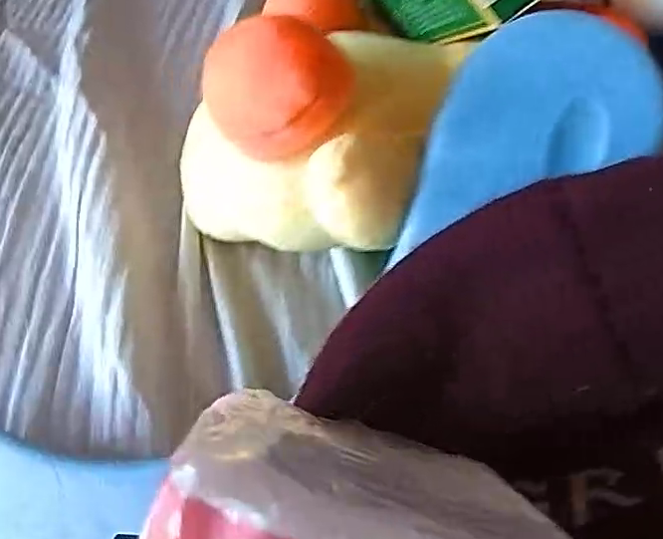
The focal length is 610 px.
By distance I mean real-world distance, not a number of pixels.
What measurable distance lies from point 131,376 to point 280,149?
95 millimetres

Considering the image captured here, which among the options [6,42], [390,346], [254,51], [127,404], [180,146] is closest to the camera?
[390,346]

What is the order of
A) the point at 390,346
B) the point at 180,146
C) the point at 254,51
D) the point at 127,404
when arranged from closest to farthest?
the point at 390,346 < the point at 254,51 < the point at 127,404 < the point at 180,146

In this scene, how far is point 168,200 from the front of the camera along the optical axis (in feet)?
0.759

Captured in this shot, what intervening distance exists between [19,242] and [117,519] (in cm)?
12.7

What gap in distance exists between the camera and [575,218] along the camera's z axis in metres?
0.106

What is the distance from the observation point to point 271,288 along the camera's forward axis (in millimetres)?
213

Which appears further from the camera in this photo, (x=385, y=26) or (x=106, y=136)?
(x=106, y=136)

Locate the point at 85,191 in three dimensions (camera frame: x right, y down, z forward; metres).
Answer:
(-0.098, -0.034, 0.232)

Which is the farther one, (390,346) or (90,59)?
(90,59)

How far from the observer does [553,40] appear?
13.9 cm

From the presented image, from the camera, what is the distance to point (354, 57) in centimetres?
15.8

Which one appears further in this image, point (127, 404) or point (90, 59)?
point (90, 59)

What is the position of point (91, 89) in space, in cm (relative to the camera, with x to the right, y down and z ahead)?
(-11.1, -8.9, 26.6)

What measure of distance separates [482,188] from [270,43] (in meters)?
0.060

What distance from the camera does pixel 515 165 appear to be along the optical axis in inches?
5.60

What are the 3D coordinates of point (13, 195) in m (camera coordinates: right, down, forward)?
(-0.133, -0.036, 0.234)

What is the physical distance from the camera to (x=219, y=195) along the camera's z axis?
7.62 inches

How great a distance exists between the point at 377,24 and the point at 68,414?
0.167 metres

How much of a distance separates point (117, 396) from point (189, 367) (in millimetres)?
26

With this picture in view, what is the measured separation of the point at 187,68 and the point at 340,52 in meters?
0.156

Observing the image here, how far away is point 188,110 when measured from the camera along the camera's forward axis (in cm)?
26.0

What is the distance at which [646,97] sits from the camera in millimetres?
134
